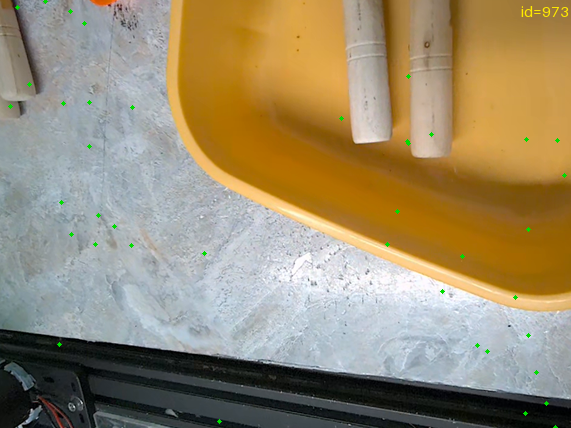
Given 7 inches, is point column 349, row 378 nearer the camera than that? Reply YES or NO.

NO.

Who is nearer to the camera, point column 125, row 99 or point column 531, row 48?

The nearer one is point column 531, row 48.

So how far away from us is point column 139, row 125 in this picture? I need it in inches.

Point column 139, row 125 sits about 14 inches away.

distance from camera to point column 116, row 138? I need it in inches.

Somewhere near 14 inches.

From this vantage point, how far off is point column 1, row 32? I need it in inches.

About 14 inches.

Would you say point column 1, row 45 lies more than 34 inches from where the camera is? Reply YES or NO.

NO.

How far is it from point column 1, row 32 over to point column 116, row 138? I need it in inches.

Roughly 4 inches.

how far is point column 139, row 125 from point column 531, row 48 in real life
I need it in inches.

About 11 inches.

